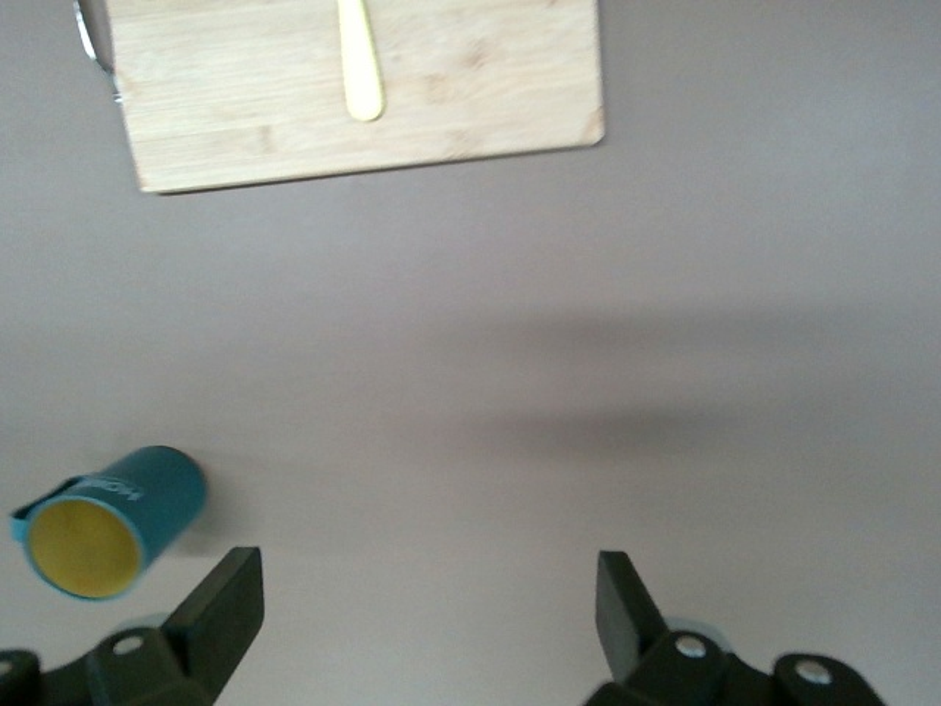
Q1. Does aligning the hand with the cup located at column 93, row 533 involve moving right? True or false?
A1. False.

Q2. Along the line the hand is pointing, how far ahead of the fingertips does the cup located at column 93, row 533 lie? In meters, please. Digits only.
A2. 0.243

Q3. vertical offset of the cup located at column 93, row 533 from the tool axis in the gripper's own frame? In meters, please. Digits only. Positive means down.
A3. 0.100

